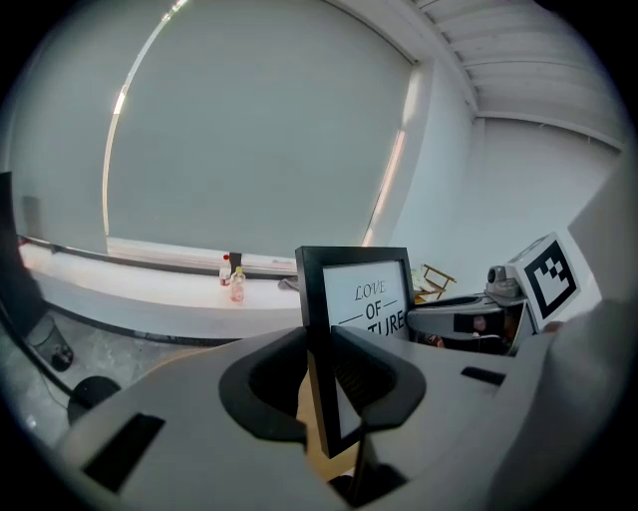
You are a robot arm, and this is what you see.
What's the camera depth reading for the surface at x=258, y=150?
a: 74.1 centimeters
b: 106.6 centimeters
a

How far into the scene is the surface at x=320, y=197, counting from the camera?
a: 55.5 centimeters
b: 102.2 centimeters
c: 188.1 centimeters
b

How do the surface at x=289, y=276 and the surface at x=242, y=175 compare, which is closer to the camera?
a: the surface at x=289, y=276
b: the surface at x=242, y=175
b

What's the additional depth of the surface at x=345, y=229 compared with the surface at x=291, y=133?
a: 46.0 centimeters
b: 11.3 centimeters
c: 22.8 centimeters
a

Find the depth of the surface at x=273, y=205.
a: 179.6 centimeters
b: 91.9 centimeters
b

